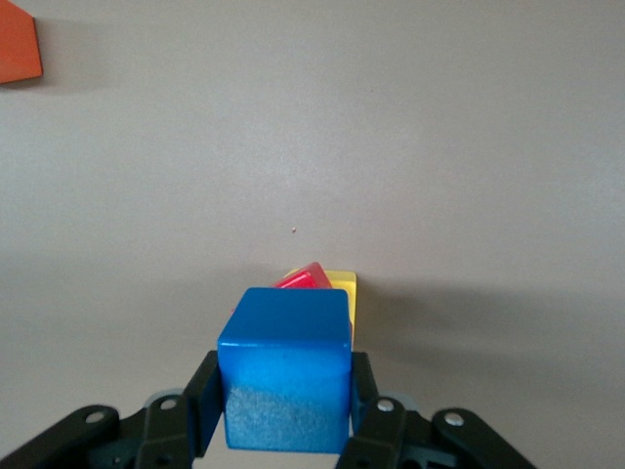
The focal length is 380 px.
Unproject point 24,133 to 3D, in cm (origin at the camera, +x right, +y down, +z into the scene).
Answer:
(-24.7, -8.7, 31.9)

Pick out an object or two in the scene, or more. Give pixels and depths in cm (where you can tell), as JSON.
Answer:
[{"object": "red block", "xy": [303, 277], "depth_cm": 20.2}, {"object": "blue block", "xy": [285, 366], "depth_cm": 13.8}, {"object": "yellow block", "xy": [344, 287]}]

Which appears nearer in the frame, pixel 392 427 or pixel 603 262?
pixel 392 427

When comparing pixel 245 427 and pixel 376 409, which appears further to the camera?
pixel 245 427

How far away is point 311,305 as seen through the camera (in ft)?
0.542

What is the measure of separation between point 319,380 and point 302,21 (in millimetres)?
267

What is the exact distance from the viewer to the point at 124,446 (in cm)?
10.4

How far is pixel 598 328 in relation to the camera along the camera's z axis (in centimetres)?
27.6

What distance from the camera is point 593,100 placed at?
0.888 feet

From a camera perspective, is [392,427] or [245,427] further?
[245,427]

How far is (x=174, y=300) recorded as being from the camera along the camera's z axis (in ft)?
1.016

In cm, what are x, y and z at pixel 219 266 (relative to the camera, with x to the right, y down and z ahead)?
(-7.7, 2.4, 30.5)

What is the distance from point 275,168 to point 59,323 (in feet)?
0.755

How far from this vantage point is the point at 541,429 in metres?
0.283

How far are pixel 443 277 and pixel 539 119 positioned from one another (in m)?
0.135

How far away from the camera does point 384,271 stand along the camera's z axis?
11.45 inches

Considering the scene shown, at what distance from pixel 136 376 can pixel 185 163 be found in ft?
0.600

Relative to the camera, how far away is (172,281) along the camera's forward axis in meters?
0.309
